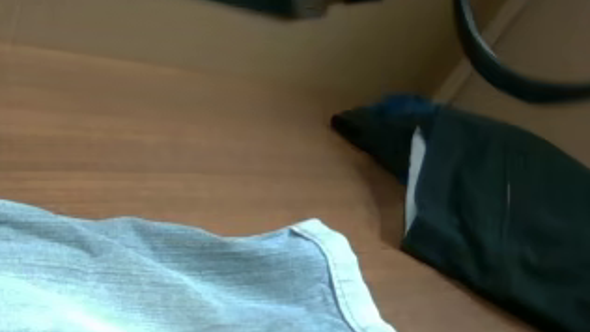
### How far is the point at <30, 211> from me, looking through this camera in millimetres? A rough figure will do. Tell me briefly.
It's roughly 333 millimetres from the lens.

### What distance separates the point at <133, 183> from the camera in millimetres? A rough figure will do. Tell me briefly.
481 millimetres or so.

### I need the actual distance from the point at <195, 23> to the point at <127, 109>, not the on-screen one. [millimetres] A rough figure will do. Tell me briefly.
Around 183 millimetres, point to point.

